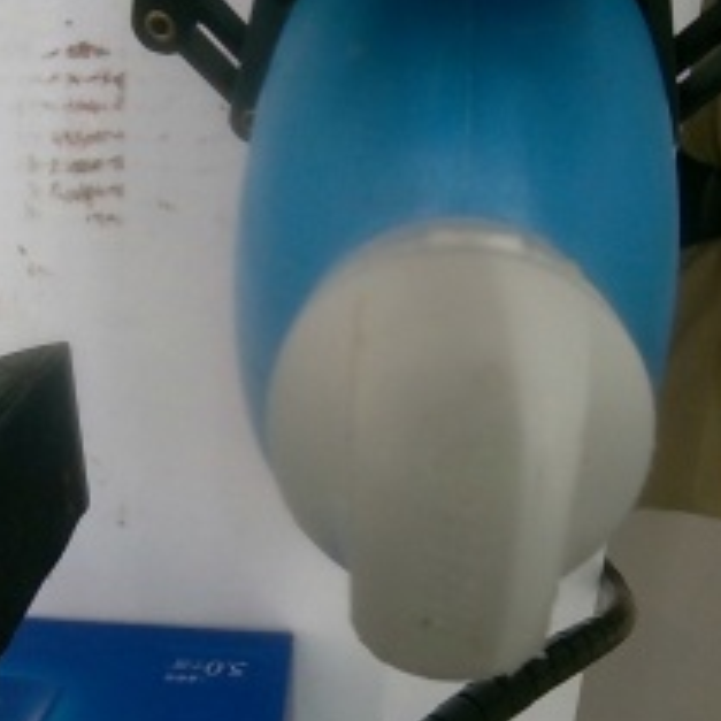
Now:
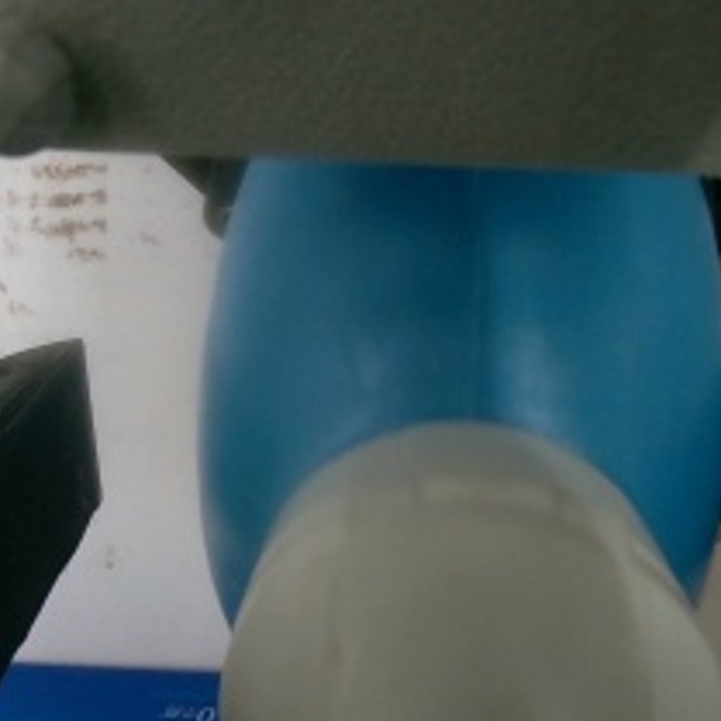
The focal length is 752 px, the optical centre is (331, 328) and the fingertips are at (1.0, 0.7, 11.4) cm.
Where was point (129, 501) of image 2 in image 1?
[140, 465]
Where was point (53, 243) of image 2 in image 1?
[72, 208]
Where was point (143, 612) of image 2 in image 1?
[153, 570]
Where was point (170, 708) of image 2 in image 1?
[180, 661]
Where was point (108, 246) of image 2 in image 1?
[125, 211]
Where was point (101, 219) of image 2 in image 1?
[118, 184]
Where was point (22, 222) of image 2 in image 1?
[42, 187]
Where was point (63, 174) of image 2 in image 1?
[83, 140]
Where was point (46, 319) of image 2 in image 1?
[63, 281]
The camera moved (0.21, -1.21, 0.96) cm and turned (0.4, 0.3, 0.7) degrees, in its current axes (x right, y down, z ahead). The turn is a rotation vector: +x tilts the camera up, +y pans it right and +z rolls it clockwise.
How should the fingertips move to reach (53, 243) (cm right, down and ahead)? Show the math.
Same point in image 1: (72, 208)
Lens distortion: small
With the camera's turn undone = (72, 208) rotated by (-0.4, -0.3, -0.7) degrees = (66, 216)
Parallax in y = 216 - 243 = -27 px
Pixels from centre = 216 - 328 = -112 px
Depth = (focal length * move down - pixels from centre * move ahead) / parallax = (752 * (-1.21) - (-112) * 0.96) / (-27) = (-909.92 - (-107.52)) / (-27) = -802.4 / (-27) = 29.7 cm
Right of the camera = (x - centre x) * depth / focal length = (53 - 331) * 29.7 / 752 = -11.0 cm
Down from the camera = (y - centre y) * depth / focal length = (243 - 328) * 29.7 / 752 = -3.4 cm
From the fingertips = (right, down, depth) - fingertips = (-11.0, -3.4, 29.7) - (1.0, 0.7, 11.4) = (-12.0, -4.1, 18.3) cm
Between the fingers? no
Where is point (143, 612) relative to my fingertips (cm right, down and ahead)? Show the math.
Same point in image 1: (153, 570)
Lens distortion: small
With the camera's turn undone = (153, 570) rotated by (-0.4, -0.3, -0.7) degrees = (151, 578)
Parallax in y = 578 - 612 = -34 px
Pixels from centre = 578 - 328 = 250 px
Depth = (focal length * move down - pixels from centre * move ahead) / parallax = (752 * (-1.21) - 250 * 0.96) / (-34) = (-909.92 - 240) / (-34) = -1149.92 / (-34) = 33.8 cm
Right of the camera = (x - centre x) * depth / focal length = (143 - 331) * 33.8 / 752 = -8.4 cm
Down from the camera = (y - centre y) * depth / focal length = (612 - 328) * 33.8 / 752 = 12.8 cm
From the fingertips = (right, down, depth) - fingertips = (-8.4, 12.8, 33.8) - (1.0, 0.7, 11.4) = (-9.4, 12.1, 22.4) cm
Between the fingers? no
